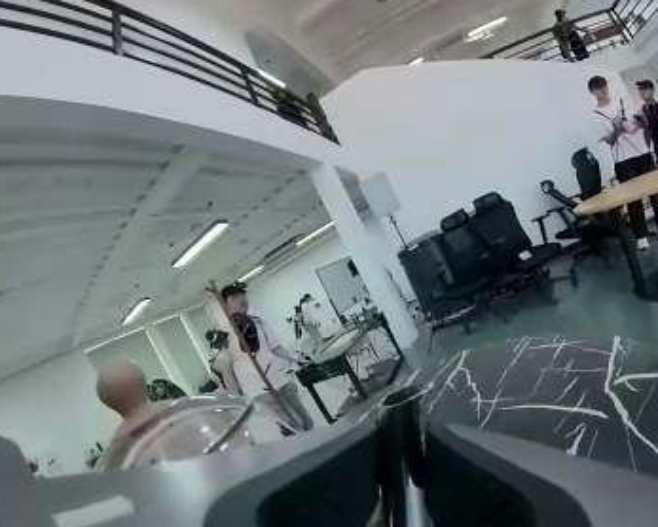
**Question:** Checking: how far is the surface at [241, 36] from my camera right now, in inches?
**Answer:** 153.9 in

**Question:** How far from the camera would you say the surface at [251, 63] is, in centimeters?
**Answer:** 379.2 cm

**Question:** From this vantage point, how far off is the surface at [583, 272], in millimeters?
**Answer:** 2123 mm

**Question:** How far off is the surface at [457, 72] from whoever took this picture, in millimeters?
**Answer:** 3266 mm

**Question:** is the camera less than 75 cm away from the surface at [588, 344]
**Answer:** yes

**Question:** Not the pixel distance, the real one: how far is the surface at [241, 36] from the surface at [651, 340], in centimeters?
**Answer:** 580.7 cm

